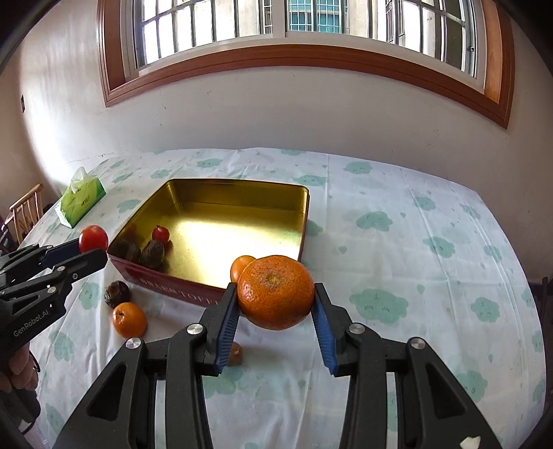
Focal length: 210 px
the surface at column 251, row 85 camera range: 501 mm
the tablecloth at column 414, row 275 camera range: 231 mm
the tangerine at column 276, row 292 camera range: 99 mm
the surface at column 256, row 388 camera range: 154 mm
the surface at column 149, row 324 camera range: 194 mm
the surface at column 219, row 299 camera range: 188 mm
